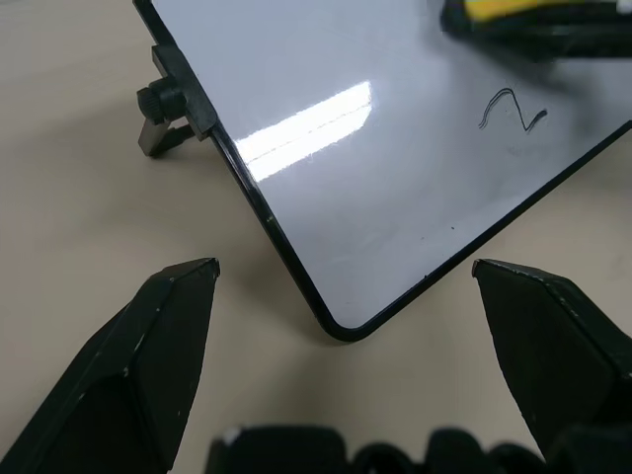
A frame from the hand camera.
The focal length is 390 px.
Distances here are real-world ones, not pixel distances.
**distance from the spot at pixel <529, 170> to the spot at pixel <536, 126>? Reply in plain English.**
Straight line: 0.8 inches.

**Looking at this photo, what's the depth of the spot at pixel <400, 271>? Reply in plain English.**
About 5.8 inches.

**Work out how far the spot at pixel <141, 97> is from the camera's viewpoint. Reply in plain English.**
It's 4.5 inches away.

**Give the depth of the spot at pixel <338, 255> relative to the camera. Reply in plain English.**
The camera is 5.4 inches from the spot at pixel <338, 255>.

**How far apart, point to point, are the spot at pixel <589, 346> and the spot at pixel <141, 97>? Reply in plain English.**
Estimated: 4.9 inches.

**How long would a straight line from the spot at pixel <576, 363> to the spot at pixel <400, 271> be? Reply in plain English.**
It's about 3.2 inches.

